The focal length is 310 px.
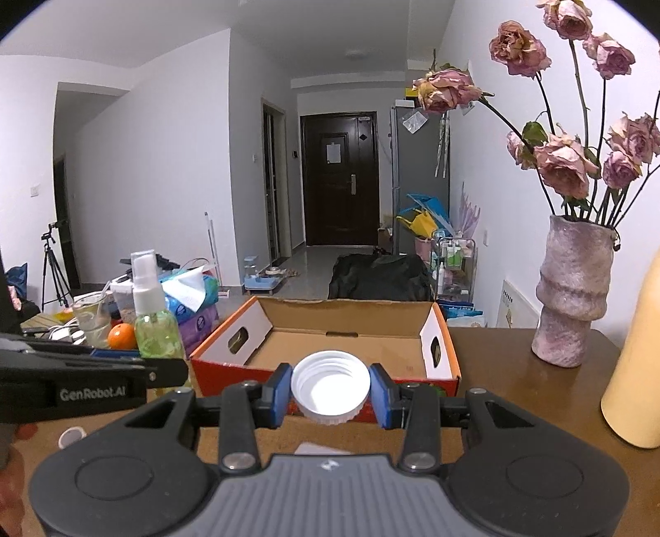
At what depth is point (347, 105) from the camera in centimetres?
399.7

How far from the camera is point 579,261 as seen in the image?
1.118 ft

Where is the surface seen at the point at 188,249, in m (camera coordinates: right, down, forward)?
(-1.442, -0.492, 2.848)

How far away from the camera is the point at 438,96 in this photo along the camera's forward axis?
258mm

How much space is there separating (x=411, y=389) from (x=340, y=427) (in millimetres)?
272

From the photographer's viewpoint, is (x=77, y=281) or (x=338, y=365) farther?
(x=77, y=281)

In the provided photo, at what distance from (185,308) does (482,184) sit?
1.83 meters

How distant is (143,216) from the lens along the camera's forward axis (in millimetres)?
2812

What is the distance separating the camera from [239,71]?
2364 millimetres

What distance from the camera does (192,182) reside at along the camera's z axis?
2600 mm

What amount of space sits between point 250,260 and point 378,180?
99.47 inches

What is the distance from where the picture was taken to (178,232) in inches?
110.33

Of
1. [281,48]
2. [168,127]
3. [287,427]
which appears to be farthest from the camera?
[281,48]

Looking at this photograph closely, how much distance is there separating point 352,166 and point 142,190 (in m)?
3.01

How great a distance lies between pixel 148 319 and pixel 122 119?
3.79 metres

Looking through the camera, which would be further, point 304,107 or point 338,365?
point 304,107

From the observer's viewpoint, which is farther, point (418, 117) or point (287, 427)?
point (418, 117)

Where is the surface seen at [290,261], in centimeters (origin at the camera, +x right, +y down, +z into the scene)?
(-54.0, -48.0, 402.9)

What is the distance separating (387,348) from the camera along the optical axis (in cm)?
51.7

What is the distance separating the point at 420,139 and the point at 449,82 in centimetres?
275.4

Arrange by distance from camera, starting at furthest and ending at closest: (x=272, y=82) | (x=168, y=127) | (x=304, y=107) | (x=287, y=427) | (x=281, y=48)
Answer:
(x=304, y=107)
(x=272, y=82)
(x=281, y=48)
(x=168, y=127)
(x=287, y=427)

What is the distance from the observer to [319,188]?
15.050 feet

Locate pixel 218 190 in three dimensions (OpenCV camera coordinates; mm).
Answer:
(-1046, -1000, 2600)
